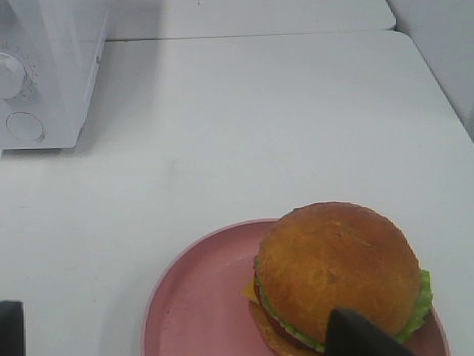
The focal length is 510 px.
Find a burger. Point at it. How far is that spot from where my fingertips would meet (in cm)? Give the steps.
Where the fingertips would meet: pixel (180, 340), depth ≈ 12.0 cm
Burger: pixel (330, 255), depth ≈ 30.3 cm
Forward = object depth - fingertip depth = 30.3 - 12.0 = 18.3 cm
Right of the fingertips ≈ 8.9 cm
Down from the fingertips ≈ -0.2 cm
Total distance = √(forward² + right² + down²) = √(18.3² + 8.9² + (-0.2)²) = 20.4 cm
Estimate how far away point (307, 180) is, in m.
0.480
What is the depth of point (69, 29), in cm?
49.9
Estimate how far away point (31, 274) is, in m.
0.430
